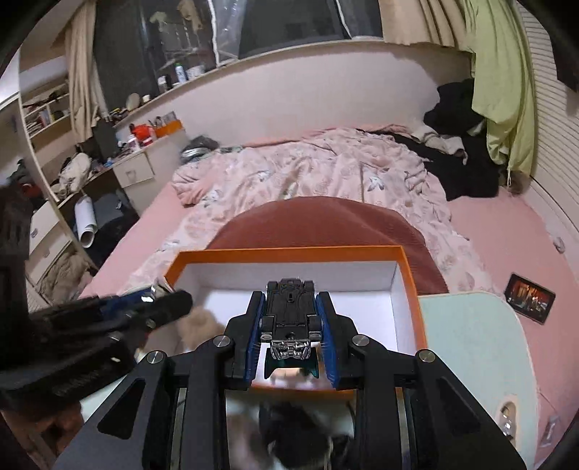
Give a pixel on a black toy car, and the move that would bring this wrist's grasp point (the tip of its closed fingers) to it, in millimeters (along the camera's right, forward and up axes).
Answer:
[290, 311], offset (1, -26, 1)

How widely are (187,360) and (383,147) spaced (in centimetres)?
97.9

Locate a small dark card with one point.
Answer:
(530, 293)

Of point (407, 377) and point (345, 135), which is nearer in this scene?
point (407, 377)

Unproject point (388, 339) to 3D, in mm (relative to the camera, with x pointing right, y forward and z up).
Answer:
(97, 175, -95)

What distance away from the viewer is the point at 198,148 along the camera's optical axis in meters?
1.243

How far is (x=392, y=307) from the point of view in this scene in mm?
201

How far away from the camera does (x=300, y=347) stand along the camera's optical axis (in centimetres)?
9.0

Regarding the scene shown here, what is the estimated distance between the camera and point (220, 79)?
1015 mm

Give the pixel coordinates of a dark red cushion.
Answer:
[318,224]

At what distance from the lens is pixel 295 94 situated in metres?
1.024

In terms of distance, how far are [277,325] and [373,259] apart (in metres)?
0.136

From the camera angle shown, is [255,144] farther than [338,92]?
Yes

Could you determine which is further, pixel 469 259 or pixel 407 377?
pixel 469 259

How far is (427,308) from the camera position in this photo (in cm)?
19.3

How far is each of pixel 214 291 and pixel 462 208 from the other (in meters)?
0.705

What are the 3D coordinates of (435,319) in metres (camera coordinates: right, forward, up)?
(0.157, 0.180, -0.085)

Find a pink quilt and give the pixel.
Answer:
(326, 170)

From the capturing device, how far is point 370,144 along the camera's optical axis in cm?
85.4

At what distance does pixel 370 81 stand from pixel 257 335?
1247 millimetres

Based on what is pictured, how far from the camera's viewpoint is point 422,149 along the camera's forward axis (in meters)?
0.788
